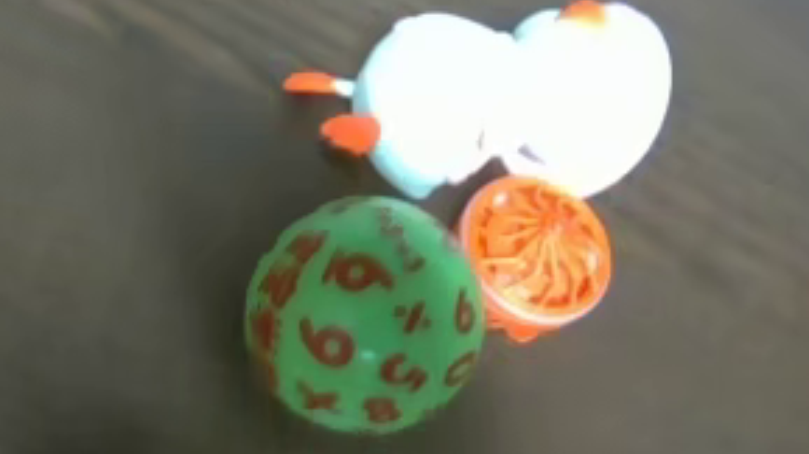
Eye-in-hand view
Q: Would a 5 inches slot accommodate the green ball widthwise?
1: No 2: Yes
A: 2
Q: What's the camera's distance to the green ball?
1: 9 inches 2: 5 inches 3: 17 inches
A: 1
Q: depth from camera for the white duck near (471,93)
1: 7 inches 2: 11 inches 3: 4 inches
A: 2
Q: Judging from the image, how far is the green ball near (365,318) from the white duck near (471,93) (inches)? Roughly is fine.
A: 4 inches
